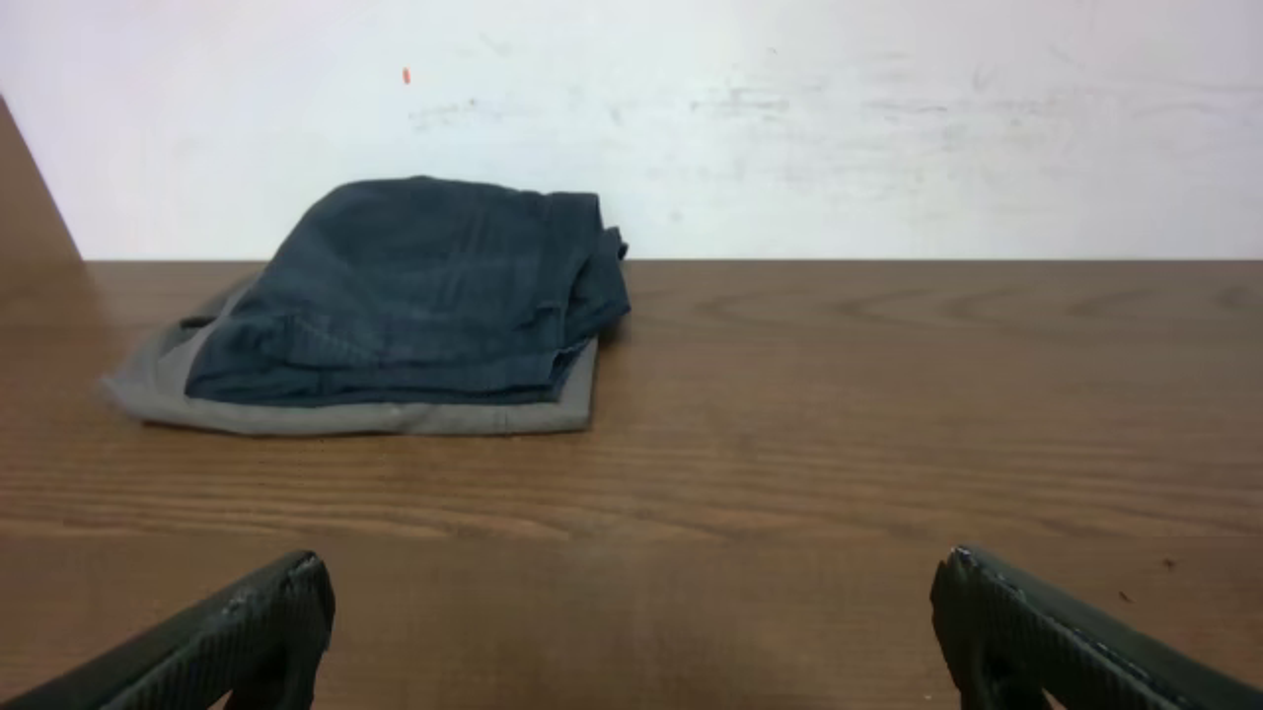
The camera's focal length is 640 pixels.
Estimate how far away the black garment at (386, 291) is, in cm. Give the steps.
Actual span ≈ 24.7 cm
Edge pixels: (248, 293), (625, 289)
Apparent span = √((625 − 248)² + (293 − 289)²) = 377 px
Distance from the camera = focal length × actual span / apparent span = 640 × 24.7 / 377 = 41.9 cm
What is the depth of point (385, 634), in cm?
27.4
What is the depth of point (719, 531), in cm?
32.3
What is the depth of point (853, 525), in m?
0.326
